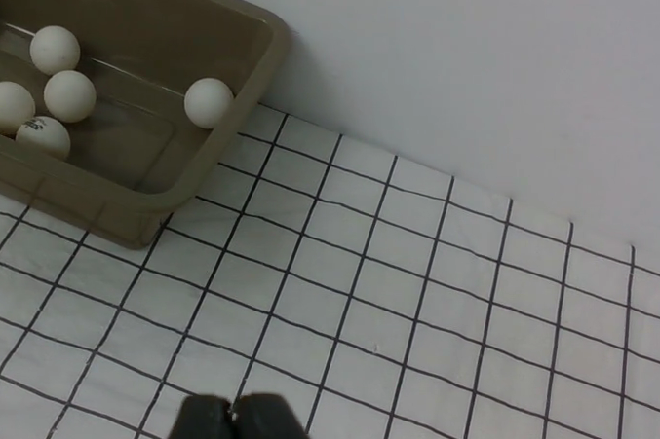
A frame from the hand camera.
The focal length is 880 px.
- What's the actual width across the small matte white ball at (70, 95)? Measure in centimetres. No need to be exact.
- 4 cm.
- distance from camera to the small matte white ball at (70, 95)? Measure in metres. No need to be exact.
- 0.67 m.
